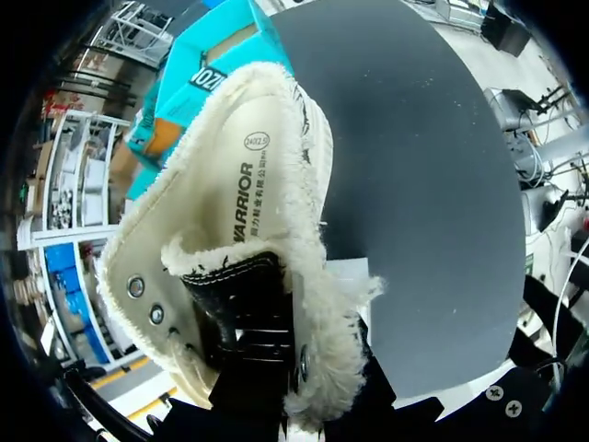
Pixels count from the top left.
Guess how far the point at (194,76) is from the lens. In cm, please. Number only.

23.6

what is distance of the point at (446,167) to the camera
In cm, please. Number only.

25.0

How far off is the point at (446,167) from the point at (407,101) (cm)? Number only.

13.9

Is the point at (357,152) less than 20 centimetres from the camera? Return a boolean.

False

